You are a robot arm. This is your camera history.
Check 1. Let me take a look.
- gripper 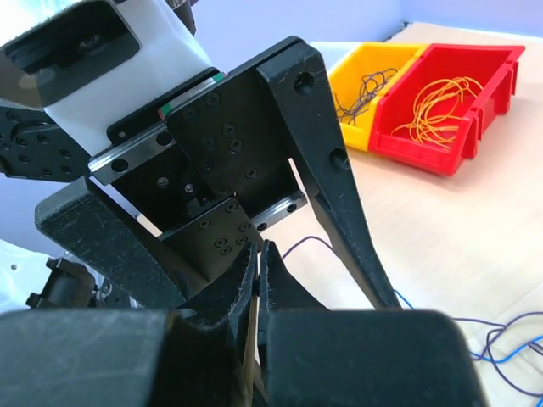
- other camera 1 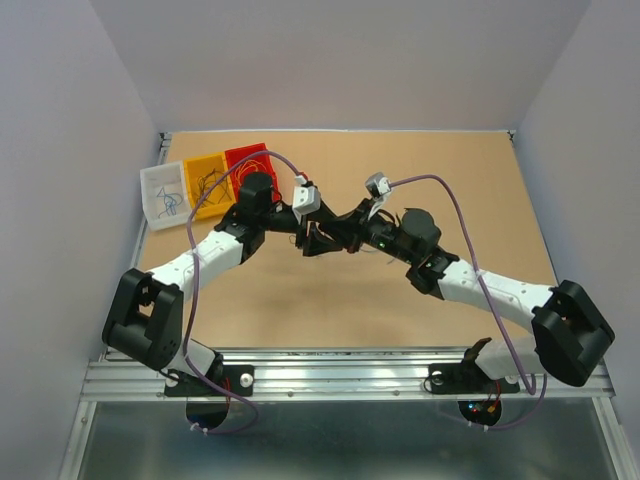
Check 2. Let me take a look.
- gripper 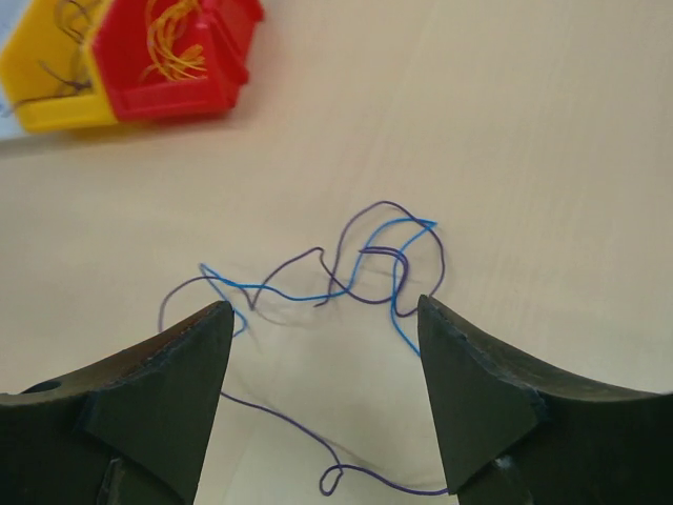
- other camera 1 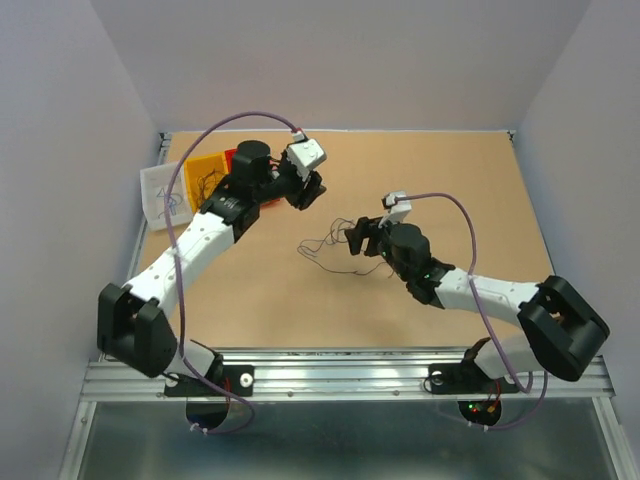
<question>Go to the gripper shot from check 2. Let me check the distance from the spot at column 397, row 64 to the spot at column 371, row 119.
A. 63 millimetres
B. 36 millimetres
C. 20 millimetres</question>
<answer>A</answer>
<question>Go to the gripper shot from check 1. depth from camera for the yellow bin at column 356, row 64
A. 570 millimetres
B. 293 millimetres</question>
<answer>A</answer>
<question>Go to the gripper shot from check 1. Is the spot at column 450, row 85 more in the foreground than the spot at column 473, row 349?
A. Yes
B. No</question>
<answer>B</answer>
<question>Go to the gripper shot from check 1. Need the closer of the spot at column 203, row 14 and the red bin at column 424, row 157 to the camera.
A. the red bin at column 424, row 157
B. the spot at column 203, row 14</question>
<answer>A</answer>
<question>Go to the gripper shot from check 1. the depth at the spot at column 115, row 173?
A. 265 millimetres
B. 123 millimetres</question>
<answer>B</answer>
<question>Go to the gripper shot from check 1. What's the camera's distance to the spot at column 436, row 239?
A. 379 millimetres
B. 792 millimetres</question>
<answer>A</answer>
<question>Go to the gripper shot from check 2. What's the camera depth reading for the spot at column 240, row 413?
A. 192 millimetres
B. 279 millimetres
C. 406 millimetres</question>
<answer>B</answer>
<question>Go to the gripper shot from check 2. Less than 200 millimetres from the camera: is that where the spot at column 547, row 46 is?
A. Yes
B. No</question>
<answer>B</answer>
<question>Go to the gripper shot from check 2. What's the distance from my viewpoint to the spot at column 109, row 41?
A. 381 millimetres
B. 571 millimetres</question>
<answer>A</answer>
